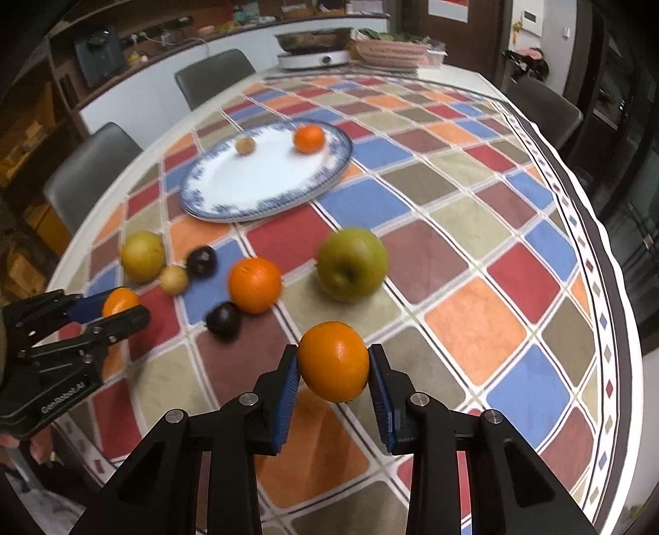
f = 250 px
[request] An instruction says 'move ___ from the big yellow fruit at [143, 251] to reach the green apple' in the camera's view. Which word would make it wrong, right or left?
1: right 2: left
[reply] 2
[request] In a mirror-image copy of this photo, is the green apple to the right or left of the big yellow fruit at [143, 251]?
1: left 2: right
[reply] 1
